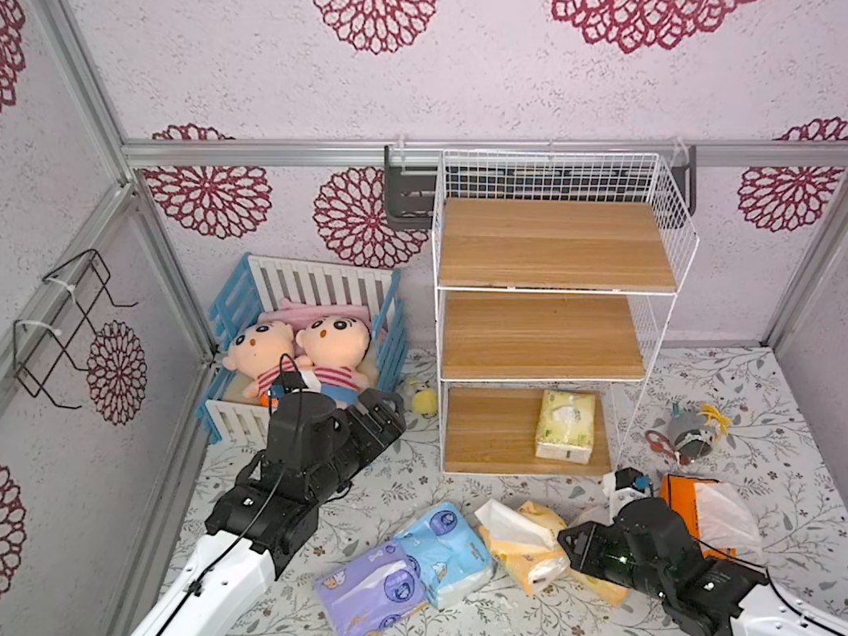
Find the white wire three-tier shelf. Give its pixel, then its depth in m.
(556, 275), 0.740 m
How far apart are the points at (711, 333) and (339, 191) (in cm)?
80.6
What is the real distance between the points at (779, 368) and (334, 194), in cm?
92.1
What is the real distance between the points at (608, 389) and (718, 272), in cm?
31.3
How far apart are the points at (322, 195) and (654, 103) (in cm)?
55.5
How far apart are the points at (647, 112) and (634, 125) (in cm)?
2.6
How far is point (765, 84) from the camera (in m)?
0.895
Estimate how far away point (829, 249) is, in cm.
107.5
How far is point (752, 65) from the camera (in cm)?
87.3
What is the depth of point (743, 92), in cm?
90.2
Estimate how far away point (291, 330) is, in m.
1.079
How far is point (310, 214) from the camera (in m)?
1.054
